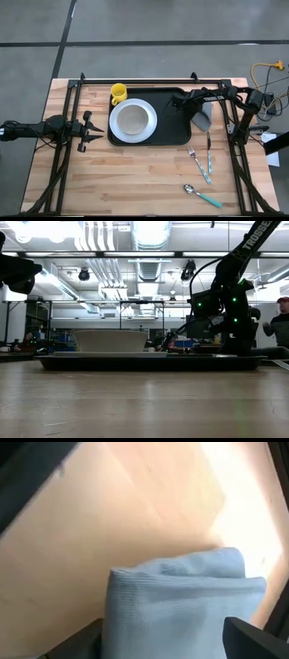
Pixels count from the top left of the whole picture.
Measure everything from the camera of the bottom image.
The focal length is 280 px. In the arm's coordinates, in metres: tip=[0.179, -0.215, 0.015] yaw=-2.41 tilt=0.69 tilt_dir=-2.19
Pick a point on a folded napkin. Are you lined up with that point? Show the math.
Folded napkin: at (165, 638)
Where the gripper would land if lowered straight down: (167, 632)
Gap right in the image ≈ -0.001 m
Gap up in the image ≈ -0.002 m
Image right, in the arm's axes = (cos(yaw), sin(yaw)) = (cos(-2.41), sin(-2.41)) = (-0.744, -0.668)
Image up, in the arm's axes = (-sin(yaw), cos(yaw)) = (0.668, -0.744)
Move = gap right * image right + gap up * image up = -0.001 * (-0.744, -0.668) + (-0.002) * (0.668, -0.744) = (-0.001, 0.002) m
Goal = tip + move = (0.179, -0.215) + (-0.001, 0.002) = (0.178, -0.213) m
Distance to move = sqrt((-0.001)^2 + 0.002^2) = 0.002 m
Lined up (within 0.02 m)? 0.002 < 0.02, so yes
